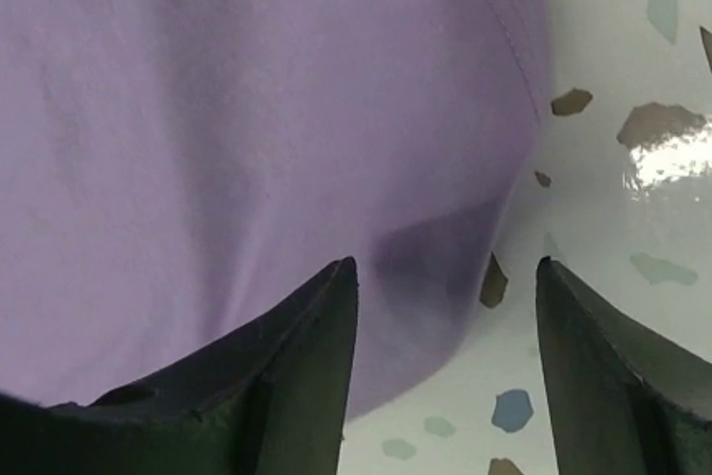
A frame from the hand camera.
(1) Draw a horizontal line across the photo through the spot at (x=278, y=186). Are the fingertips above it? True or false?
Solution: False.
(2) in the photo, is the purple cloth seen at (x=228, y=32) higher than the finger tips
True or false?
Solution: True.
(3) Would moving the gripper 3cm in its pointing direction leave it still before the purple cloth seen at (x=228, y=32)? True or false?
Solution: True.
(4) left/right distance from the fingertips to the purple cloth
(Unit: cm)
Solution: left: 5.8
